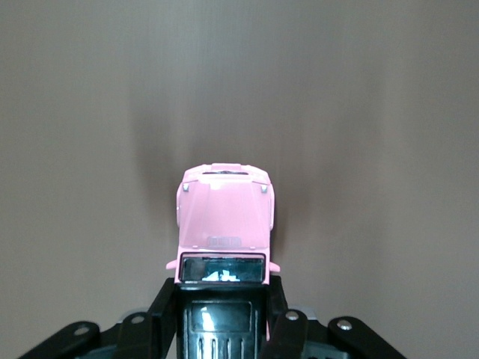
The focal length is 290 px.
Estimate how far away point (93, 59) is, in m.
0.163
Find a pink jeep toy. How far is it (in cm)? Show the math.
Position in the image: (225, 200)
Edges: (222, 281), (223, 163)
Size in the image = √((223 - 222)² + (281 - 163)²) = 118 px
Actual size ≈ 5.9 cm
Depth = focal length × actual size / size in the image = 290 × 5.9 / 118 = 14.5 cm
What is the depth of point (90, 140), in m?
0.170
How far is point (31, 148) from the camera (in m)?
0.171
